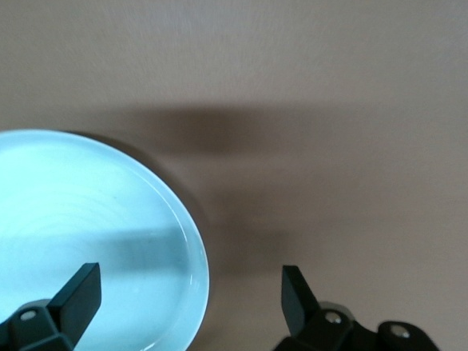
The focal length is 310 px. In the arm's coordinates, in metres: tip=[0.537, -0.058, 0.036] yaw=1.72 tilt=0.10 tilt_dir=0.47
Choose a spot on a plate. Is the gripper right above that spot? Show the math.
Plate: pixel (51, 202)
Where the gripper would land: (195, 247)
Offset right in the picture ≈ -0.086 m
Offset up in the picture ≈ 0.029 m
Picture right, in the arm's axes = (cos(yaw), sin(yaw)) = (cos(1.72), sin(1.72)) = (-0.149, 0.989)
Picture up, in the arm's axes = (-sin(yaw), cos(yaw)) = (-0.989, -0.149)
Move = offset right × picture right + offset up × picture up = -0.086 × (-0.149, 0.989) + 0.029 × (-0.989, -0.149) = (-0.016, -0.089) m
Goal = tip + move = (0.537, -0.058) + (-0.016, -0.089) = (0.521, -0.147) m
Length of the move = √((-0.016)² + (-0.089)²) = 0.090 m
Lined up (within 0.02 m)? 0.090 ≥ 0.02, so no
